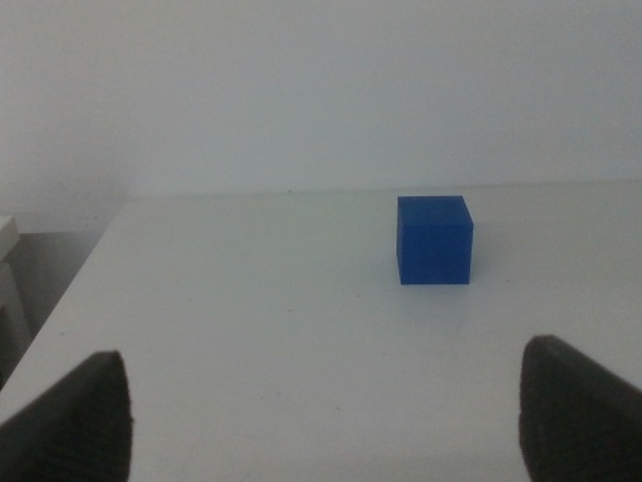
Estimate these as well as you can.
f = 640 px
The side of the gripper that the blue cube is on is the right.
